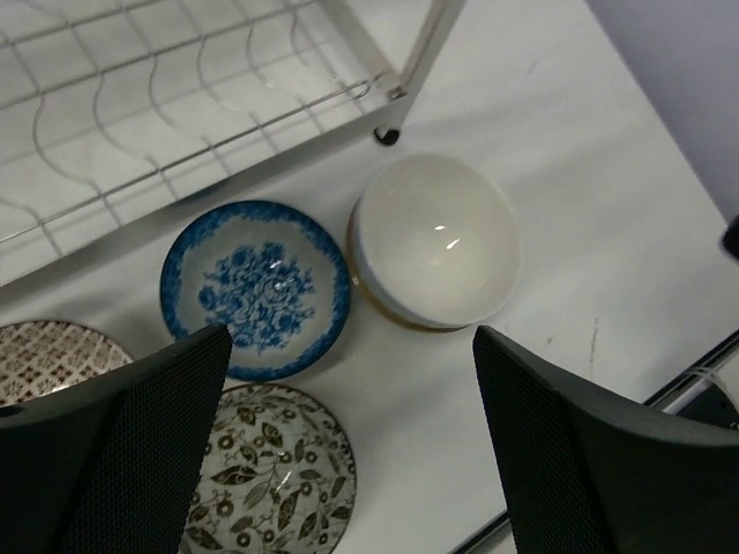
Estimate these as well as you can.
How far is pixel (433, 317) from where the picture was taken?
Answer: 275 millimeters.
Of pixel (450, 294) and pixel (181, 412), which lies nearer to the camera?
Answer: Pixel (181, 412).
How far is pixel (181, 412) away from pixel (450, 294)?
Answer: 246 millimeters.
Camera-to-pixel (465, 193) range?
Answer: 325 millimeters.
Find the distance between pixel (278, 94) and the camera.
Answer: 380 millimeters.
